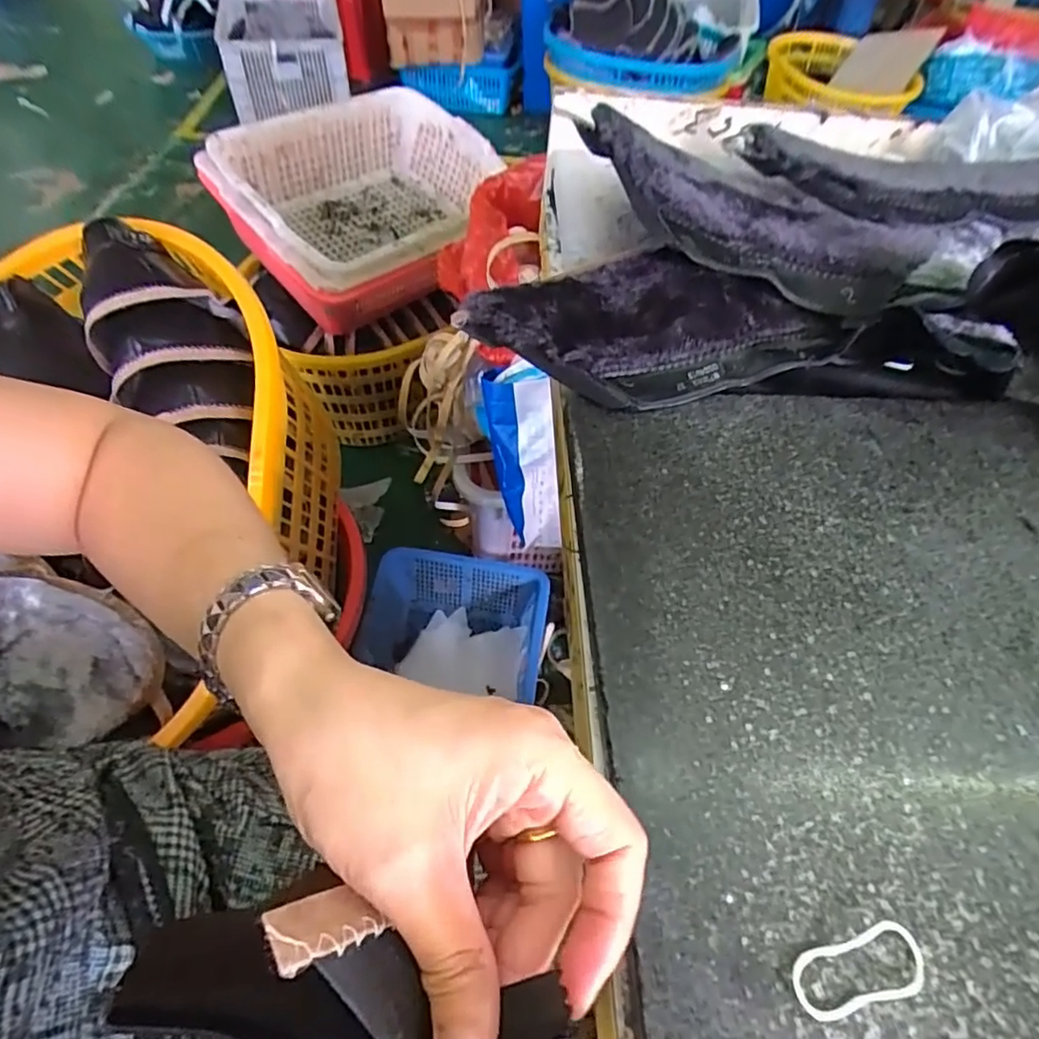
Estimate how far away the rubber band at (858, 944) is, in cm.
21.8
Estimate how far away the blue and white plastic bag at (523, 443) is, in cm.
72.8
